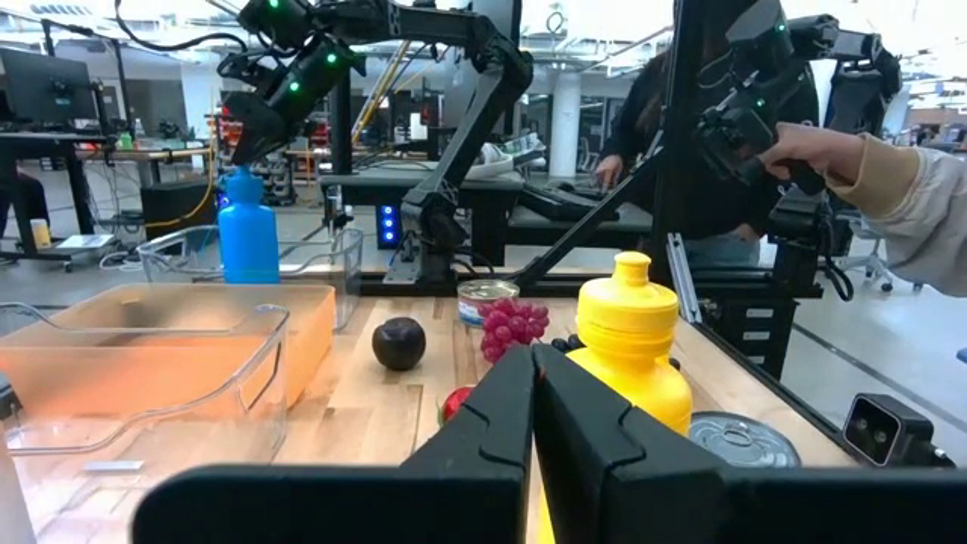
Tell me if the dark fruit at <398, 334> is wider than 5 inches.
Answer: No.
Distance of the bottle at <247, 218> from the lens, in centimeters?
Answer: 65.2 centimeters.
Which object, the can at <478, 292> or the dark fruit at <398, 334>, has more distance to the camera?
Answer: The can.
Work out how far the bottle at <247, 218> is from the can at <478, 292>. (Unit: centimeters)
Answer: 32.6 centimeters.
